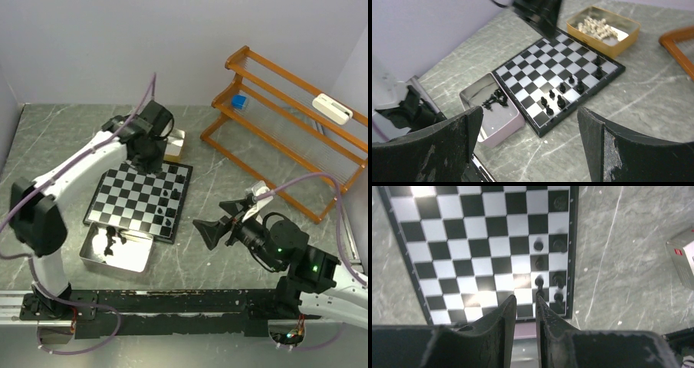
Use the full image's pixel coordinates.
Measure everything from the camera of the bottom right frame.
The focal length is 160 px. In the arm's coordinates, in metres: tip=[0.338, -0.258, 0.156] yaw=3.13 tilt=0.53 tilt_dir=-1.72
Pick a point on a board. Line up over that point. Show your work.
Board: at (467, 246)
Going straight down, the gripper lands at: (522, 259)
Offset right in the picture ≈ -0.089 m
Offset up in the picture ≈ 0.022 m
Picture right, in the arm's axes = (cos(yaw), sin(yaw)) = (cos(3.13), sin(3.13)) = (-1.000, 0.012)
Picture up, in the arm's axes = (-sin(yaw), cos(yaw)) = (-0.012, -1.000)
Move = offset right × picture right + offset up × picture up = -0.089 × (-1.000, 0.012) + 0.022 × (-0.012, -1.000) = (0.089, -0.023) m
Target = tip + move = (0.338, -0.258) + (0.089, -0.023) = (0.427, -0.281) m
Distance to move = √(0.089² + (-0.023)²) = 0.092 m
Lined up before moving (within 0.02 m)? 0.092 ≥ 0.02, so no
